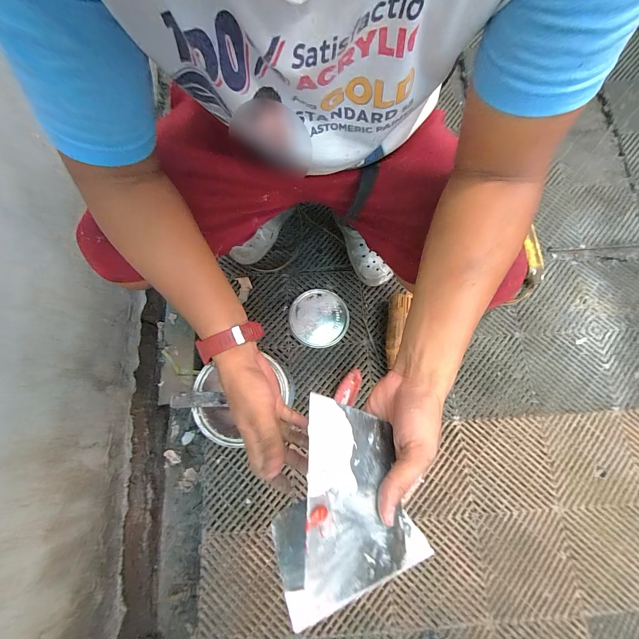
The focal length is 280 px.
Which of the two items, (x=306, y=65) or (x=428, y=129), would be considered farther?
(x=428, y=129)

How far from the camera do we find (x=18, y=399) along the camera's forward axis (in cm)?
40.7

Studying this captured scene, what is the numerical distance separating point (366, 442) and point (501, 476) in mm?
599

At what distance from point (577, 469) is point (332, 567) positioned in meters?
0.775

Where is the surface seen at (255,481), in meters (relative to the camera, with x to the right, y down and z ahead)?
(-0.146, 0.370, 0.638)

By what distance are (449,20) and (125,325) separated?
0.753 meters

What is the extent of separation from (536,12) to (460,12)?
48mm

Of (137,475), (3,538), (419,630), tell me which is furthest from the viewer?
(137,475)

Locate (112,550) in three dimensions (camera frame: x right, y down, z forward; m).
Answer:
(-0.424, 0.475, 0.573)

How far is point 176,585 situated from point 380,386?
0.912m

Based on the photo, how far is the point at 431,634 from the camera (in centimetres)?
57.4

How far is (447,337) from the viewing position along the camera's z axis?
0.941 ft

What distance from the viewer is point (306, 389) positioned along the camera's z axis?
2.266ft

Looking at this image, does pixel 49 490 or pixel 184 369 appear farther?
pixel 184 369

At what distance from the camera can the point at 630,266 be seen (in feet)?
2.590

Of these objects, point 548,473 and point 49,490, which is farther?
point 548,473

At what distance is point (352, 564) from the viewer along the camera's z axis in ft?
0.693

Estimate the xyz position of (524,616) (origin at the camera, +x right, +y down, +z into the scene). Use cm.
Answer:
(43.4, 62.6, 58.9)

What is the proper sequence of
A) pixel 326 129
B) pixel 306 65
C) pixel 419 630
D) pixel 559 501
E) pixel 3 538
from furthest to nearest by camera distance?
1. pixel 559 501
2. pixel 419 630
3. pixel 3 538
4. pixel 326 129
5. pixel 306 65

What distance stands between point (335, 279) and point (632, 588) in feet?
3.141

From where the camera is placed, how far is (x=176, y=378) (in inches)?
33.74

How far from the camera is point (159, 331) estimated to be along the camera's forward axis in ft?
2.763

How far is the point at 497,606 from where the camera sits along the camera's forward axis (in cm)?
59.2
